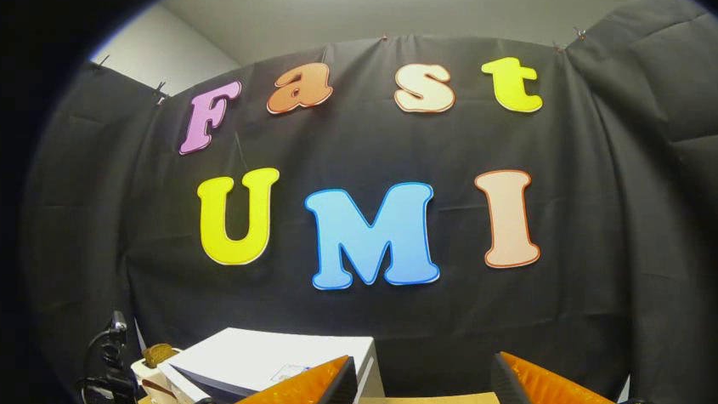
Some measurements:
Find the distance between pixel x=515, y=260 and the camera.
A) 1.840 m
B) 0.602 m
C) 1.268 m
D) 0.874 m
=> B)
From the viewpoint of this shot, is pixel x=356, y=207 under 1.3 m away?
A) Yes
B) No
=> A)
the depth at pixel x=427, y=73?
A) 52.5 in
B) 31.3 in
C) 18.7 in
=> B)
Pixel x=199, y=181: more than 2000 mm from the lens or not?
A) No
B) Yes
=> A)
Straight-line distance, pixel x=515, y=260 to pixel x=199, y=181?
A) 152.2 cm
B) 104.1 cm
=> B)
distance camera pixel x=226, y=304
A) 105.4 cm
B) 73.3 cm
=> B)
